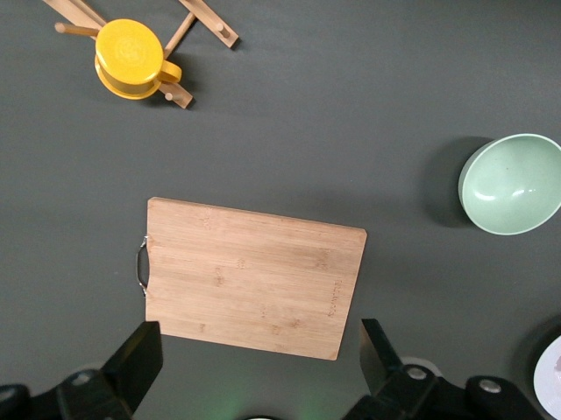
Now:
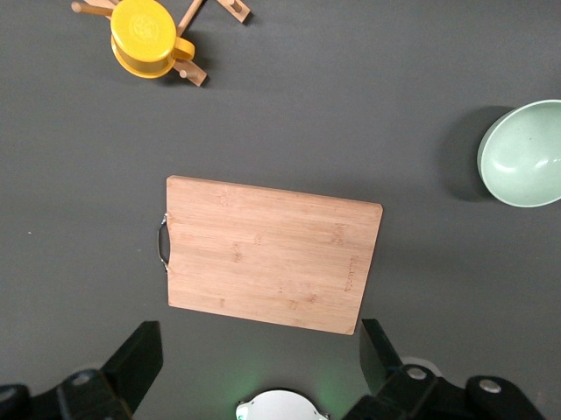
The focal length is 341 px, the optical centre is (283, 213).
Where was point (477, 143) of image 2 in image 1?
[458, 171]
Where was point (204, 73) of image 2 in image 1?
[190, 96]
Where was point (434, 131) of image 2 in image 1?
[417, 159]
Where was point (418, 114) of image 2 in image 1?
[402, 142]
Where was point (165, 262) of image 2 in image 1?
[143, 285]
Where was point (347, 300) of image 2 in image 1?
[331, 325]
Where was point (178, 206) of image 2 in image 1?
[159, 228]
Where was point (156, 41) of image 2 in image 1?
[142, 64]
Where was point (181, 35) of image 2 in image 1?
[168, 57]
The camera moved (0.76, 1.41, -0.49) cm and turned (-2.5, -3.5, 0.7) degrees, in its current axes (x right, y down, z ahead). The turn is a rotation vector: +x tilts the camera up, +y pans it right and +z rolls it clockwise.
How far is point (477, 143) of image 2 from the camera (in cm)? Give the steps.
In image 1: (458, 171)
Lens distortion: small
Without the rotation = (458, 171) rotated by (2.5, 3.5, -0.7) degrees = (486, 152)
Parallax in x = 486 - 477 = 9 px, too small to triangulate
Depth ≈ 47.2 cm
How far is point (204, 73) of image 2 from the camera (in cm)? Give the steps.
In image 1: (190, 96)
Lens distortion: small
Without the rotation = (190, 96) rotated by (2.5, 3.5, -0.7) degrees = (209, 82)
Parallax in y = 82 - 73 = 9 px, too small to triangulate
Depth ≈ 46.5 cm
